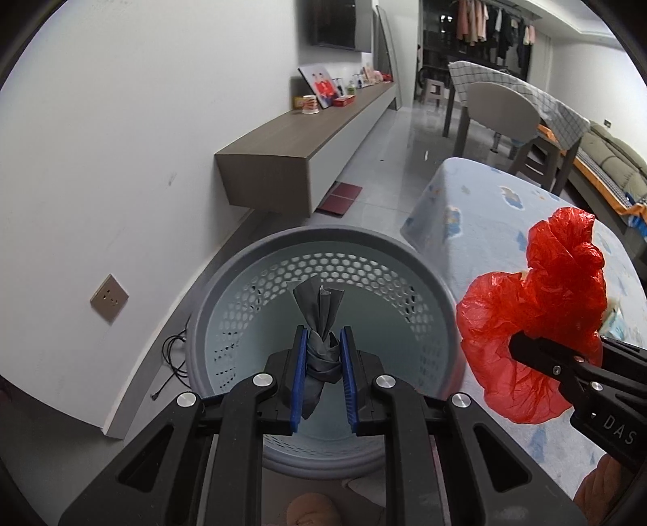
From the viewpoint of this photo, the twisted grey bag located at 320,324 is 0.117 metres away.
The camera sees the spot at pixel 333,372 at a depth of 0.107 metres.
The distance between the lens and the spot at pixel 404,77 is 2.428 metres.
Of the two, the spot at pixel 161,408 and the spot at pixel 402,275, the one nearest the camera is the spot at pixel 402,275.
